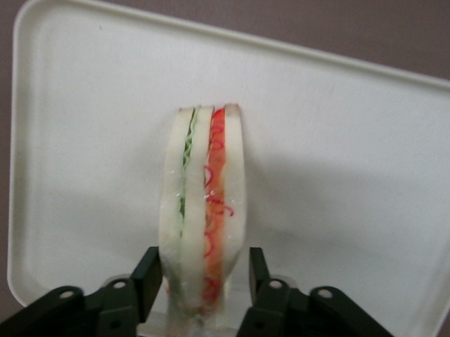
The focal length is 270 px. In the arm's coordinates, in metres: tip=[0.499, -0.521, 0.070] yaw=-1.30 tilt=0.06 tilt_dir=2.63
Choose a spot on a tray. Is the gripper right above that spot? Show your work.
Tray: at (347, 136)
Going straight down, the gripper lands at: (206, 259)
Error right in the picture ≈ 0.101 m
Error up in the picture ≈ 0.068 m
Picture right, in the arm's axes = (cos(yaw), sin(yaw)) = (cos(-1.30), sin(-1.30)) = (0.267, -0.964)
Picture up, in the arm's axes = (-sin(yaw), cos(yaw)) = (0.964, 0.267)
Move = error right × picture right + error up × picture up = 0.101 × (0.267, -0.964) + 0.068 × (0.964, 0.267) = (0.093, -0.079) m
Goal = tip + move = (0.499, -0.521) + (0.093, -0.079) = (0.592, -0.600) m
Distance to move = √(0.093² + (-0.079)²) = 0.122 m
Lined up (within 0.02 m)? 0.122 ≥ 0.02, so no
